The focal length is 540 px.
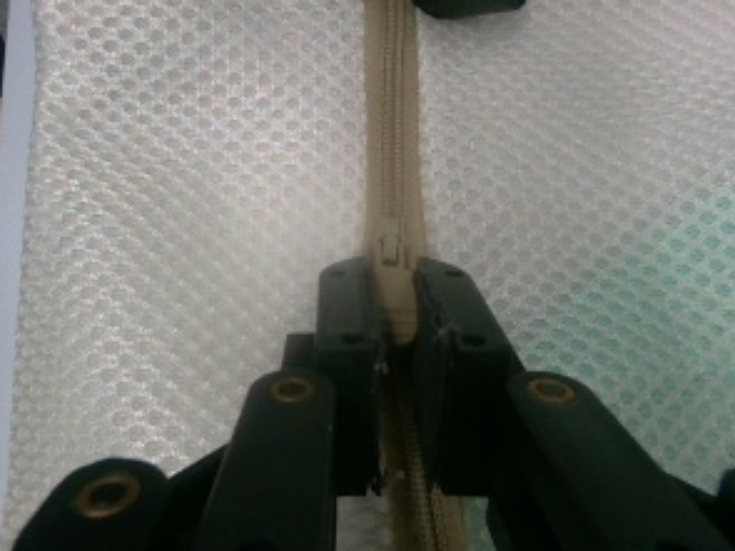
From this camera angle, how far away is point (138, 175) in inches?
4.76

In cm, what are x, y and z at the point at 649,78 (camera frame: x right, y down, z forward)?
(6.6, -4.6, 13.1)

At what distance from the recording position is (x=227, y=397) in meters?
0.109

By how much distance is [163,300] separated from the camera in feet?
0.378

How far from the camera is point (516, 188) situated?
0.125 m

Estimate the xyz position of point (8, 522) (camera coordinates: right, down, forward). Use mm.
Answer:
(-75, 52, 108)

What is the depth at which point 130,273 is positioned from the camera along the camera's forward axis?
11.5 centimetres

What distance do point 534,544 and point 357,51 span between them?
9.7 cm

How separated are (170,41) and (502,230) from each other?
0.286 ft

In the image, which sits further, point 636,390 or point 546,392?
point 636,390

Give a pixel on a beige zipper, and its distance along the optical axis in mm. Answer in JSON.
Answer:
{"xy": [389, 133], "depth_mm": 109}

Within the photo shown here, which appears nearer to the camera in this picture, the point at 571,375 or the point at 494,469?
the point at 494,469

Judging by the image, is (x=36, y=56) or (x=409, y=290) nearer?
(x=409, y=290)

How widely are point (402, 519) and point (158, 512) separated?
0.155 feet

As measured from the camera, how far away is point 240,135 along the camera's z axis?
12.4cm

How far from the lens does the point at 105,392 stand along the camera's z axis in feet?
0.362

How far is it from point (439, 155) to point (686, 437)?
7.3 cm

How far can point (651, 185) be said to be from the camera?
0.126 meters
